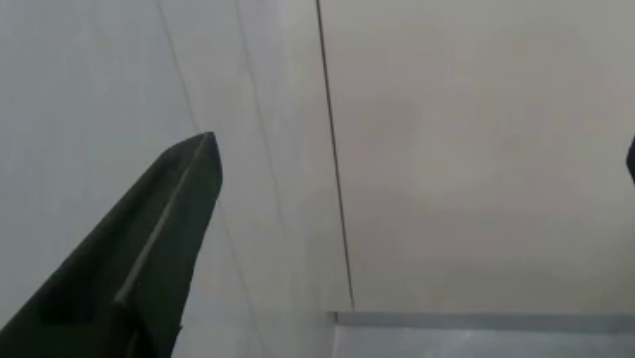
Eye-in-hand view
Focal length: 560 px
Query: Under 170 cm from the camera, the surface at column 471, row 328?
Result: Yes.
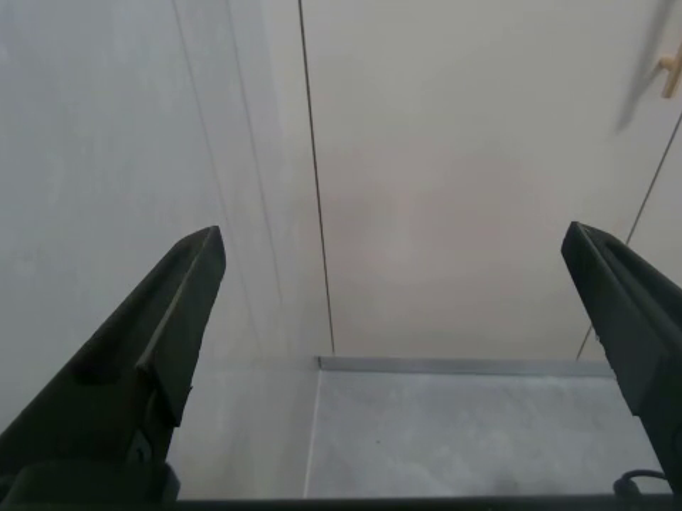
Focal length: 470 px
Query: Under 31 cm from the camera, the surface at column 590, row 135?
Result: No.
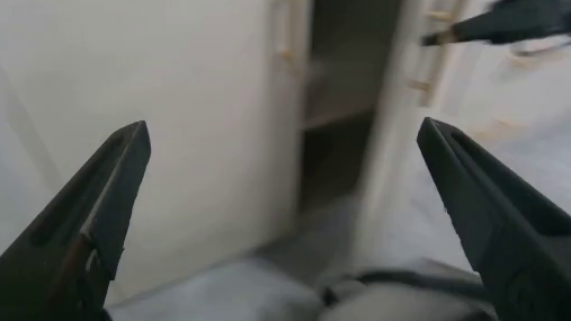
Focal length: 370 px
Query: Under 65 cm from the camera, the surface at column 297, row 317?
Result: No.
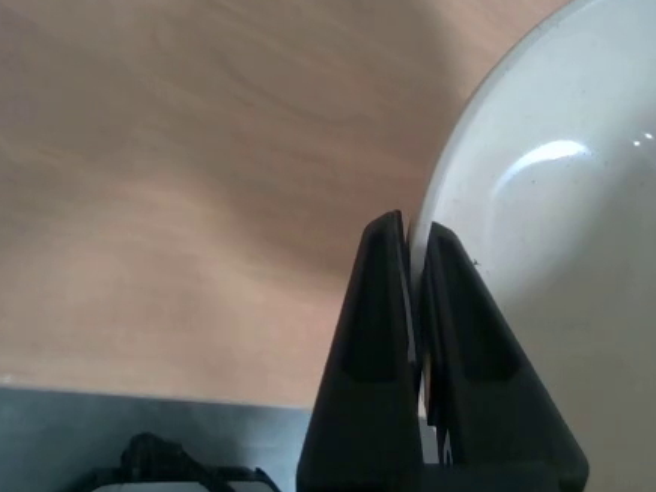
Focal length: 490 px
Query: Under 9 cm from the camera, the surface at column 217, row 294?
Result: No.
